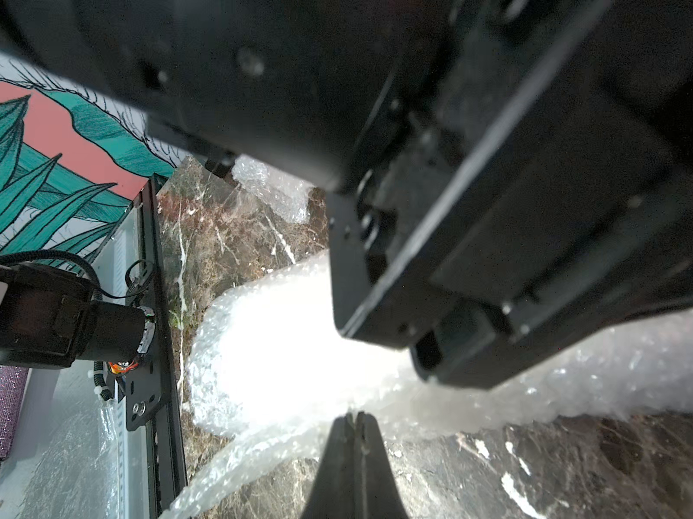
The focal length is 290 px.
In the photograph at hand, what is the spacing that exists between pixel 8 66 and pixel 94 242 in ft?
0.85

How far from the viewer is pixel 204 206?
0.39m

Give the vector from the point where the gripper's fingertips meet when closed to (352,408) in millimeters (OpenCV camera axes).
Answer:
(1, 3, 21)

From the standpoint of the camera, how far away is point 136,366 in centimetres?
33.7

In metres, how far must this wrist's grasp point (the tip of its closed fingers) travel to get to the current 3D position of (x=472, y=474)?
0.10

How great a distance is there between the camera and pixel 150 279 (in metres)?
0.36

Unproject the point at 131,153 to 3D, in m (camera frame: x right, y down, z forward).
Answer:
(-0.355, -0.163, 0.487)

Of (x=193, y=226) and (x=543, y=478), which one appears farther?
(x=193, y=226)

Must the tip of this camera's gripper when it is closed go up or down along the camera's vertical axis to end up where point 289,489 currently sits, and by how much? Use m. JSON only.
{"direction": "down", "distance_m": 0.098}

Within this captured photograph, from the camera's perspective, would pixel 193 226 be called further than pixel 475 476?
Yes

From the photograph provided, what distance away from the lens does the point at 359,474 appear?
69 millimetres

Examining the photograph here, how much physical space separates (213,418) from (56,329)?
0.803 feet

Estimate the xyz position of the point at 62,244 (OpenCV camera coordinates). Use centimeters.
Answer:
(-49.6, -2.5, 51.1)

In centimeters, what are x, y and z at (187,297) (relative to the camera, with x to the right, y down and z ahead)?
(-18.7, 4.2, 34.4)

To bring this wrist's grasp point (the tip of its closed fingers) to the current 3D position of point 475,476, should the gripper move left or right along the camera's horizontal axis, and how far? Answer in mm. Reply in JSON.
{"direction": "right", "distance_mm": 66}

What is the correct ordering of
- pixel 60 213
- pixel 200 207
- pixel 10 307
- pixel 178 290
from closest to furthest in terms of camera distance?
pixel 10 307 → pixel 178 290 → pixel 200 207 → pixel 60 213

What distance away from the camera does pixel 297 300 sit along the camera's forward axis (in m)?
0.14

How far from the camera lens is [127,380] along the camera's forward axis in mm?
341

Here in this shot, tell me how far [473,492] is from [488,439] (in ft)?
0.08

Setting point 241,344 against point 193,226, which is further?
point 193,226

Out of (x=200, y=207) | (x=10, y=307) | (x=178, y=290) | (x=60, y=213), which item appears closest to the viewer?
(x=10, y=307)

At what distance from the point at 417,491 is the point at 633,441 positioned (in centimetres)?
10.4

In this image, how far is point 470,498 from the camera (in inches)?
5.77

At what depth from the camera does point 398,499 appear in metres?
0.06

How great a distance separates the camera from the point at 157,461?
291 mm

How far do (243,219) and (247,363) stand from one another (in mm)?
235

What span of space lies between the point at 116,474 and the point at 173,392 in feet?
0.35
